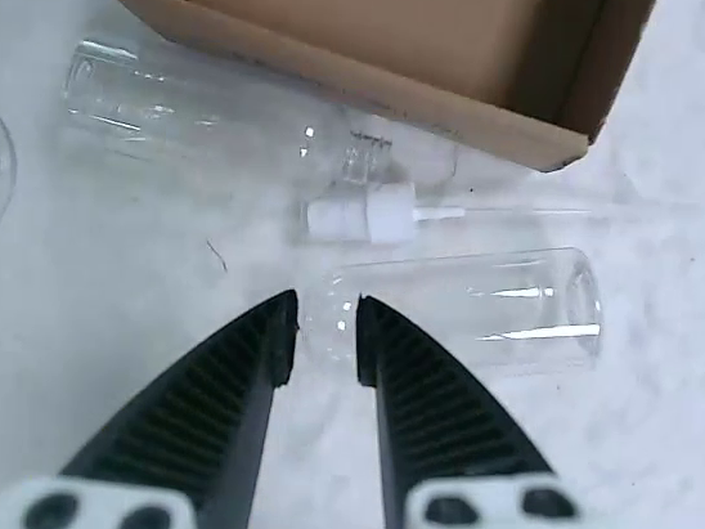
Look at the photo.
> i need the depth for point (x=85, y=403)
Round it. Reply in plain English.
Its depth is about 24 cm.
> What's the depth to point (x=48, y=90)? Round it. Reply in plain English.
Depth: 23 cm.
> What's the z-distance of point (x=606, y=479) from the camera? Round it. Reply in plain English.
Point (x=606, y=479) sits about 23 cm away.
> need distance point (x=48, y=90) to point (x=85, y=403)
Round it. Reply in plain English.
It's about 13 cm.
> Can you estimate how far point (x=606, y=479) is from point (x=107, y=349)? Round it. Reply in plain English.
It's about 20 cm.
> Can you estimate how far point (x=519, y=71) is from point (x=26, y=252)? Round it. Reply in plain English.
Just about 21 cm.
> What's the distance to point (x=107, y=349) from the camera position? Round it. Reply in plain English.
It's roughly 23 cm from the lens.
